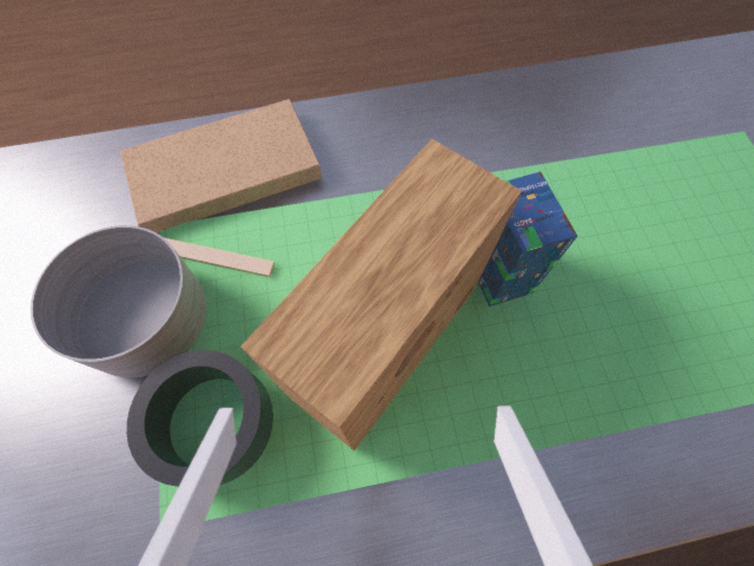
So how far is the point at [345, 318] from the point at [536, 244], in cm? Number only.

17

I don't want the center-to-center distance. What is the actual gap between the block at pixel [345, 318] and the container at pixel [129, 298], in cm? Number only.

10

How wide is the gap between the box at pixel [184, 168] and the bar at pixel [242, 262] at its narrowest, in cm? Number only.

1

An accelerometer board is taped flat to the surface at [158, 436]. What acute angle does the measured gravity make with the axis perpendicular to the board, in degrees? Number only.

90

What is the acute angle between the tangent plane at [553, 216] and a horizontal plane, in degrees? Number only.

0

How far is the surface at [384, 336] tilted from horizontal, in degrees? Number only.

0

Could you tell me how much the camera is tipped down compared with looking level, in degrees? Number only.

66

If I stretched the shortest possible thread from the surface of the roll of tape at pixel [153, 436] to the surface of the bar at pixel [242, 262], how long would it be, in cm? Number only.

9

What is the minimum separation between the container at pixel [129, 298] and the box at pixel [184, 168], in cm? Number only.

3

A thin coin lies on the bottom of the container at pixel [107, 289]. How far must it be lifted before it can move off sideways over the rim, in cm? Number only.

6

